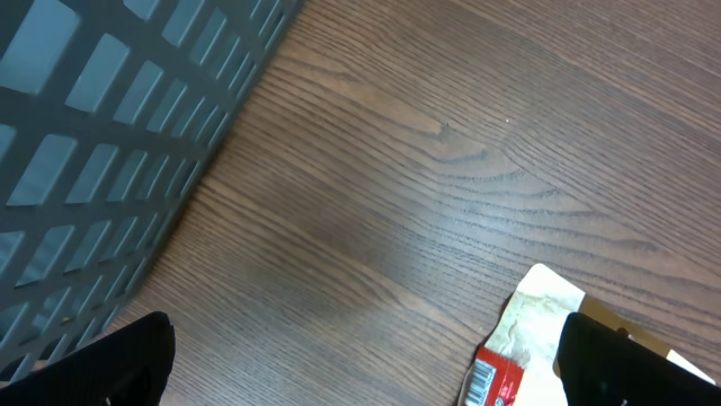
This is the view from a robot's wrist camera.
more remote of the spot at column 418, row 36 and the spot at column 577, row 336: the spot at column 418, row 36
the spot at column 122, row 63 depth (from camera): 12.5cm
larger camera distance the spot at column 622, row 122 or the spot at column 674, row 365: the spot at column 622, row 122
the spot at column 108, row 320 camera range: 24.6cm
the spot at column 322, row 266 camera distance: 28.1cm
real distance the spot at column 122, row 63 to the spot at column 622, row 122: 32.2cm
the spot at column 418, row 36 to the spot at column 108, row 320 straight line: 30.2cm
